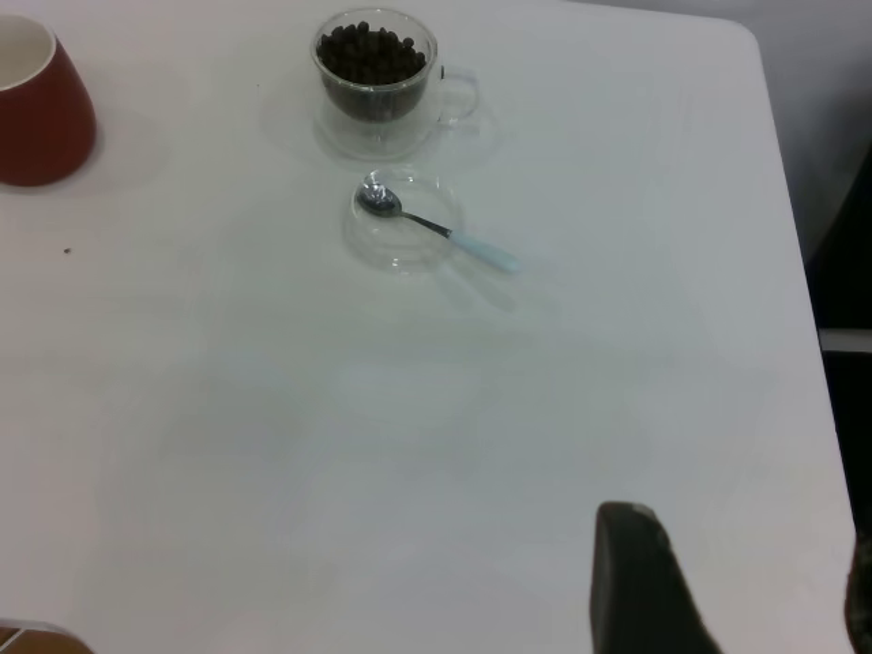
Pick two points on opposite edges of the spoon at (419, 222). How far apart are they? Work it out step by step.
Actual size ≈ 12.7 cm
Endpoints: (358, 189), (512, 273)
Size in the image = √((512 − 358)² + (273 − 189)²) = 175 px
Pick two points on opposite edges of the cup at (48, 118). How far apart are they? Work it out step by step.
Actual size ≈ 10.3 cm
Endpoints: (48, 29), (48, 183)
Size in the image = 183 − 29 = 154 px
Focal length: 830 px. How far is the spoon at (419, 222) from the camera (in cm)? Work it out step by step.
Depth = focal length × actual size / size in the image = 830 × 12.7 / 175 = 60.2 cm
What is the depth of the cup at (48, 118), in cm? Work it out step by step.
Depth = focal length × actual size / size in the image = 830 × 10.3 / 154 = 55.5 cm
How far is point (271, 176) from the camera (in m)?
0.602
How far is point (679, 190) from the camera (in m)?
0.623
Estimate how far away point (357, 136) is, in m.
0.628
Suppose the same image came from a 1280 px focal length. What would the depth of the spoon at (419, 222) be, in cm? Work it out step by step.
Depth = focal length × actual size / size in the image = 1280 × 12.7 / 175 = 92.9 cm
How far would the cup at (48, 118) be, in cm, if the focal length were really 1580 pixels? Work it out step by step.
Depth = focal length × actual size / size in the image = 1580 × 10.3 / 154 = 105.7 cm
